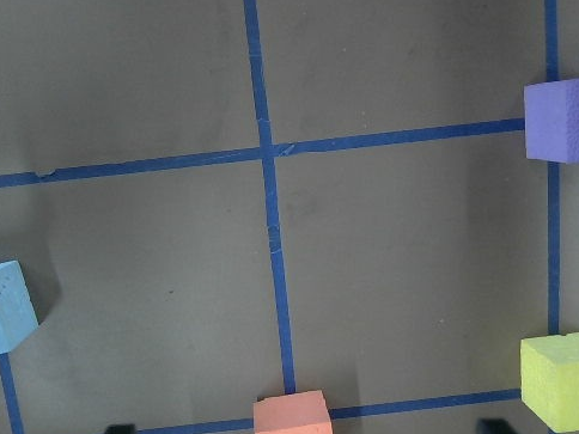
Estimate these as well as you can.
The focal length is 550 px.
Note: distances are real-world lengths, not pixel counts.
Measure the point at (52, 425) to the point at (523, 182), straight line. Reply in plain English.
The distance separating the point at (52, 425) and the point at (523, 182) is roughly 45.8 centimeters.
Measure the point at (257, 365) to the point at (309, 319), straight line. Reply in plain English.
The distance separating the point at (257, 365) and the point at (309, 319) is roughly 6.1 centimeters.
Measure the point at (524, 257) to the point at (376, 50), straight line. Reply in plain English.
The distance separating the point at (524, 257) and the point at (376, 50) is roughly 21.6 centimeters.
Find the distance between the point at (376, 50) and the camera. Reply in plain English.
The point at (376, 50) lies at roughly 44.5 centimeters from the camera.
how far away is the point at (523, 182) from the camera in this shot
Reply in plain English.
The distance from the camera to the point at (523, 182) is 47.0 centimeters.
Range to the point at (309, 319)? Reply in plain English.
The depth at the point at (309, 319) is 47.7 centimeters.
